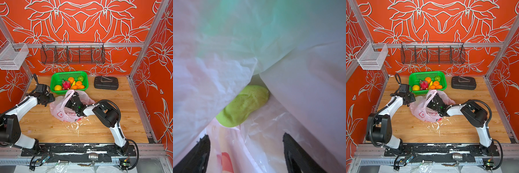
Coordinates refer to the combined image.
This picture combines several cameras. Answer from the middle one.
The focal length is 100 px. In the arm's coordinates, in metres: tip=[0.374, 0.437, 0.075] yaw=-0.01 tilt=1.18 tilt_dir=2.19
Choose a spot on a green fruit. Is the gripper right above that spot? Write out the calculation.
Green fruit: pixel (243, 106)
Where the gripper would land: (280, 135)
Offset right in the picture ≈ -0.033 m
Offset up in the picture ≈ 0.036 m
Picture right, in the arm's axes = (cos(yaw), sin(yaw)) = (cos(-0.01), sin(-0.01)) = (1.000, -0.010)
Picture up, in the arm's axes = (-sin(yaw), cos(yaw)) = (0.010, 1.000)
Move = offset right * picture right + offset up * picture up = -0.033 * (1.000, -0.010) + 0.036 * (0.010, 1.000) = (-0.033, 0.036) m
Target = tip + move = (0.374, 0.437) + (-0.033, 0.036) = (0.341, 0.473) m
Distance to move = sqrt((-0.033)^2 + 0.036^2) = 0.049 m
Lined up (within 0.02 m)? 0.049 >= 0.02, so no
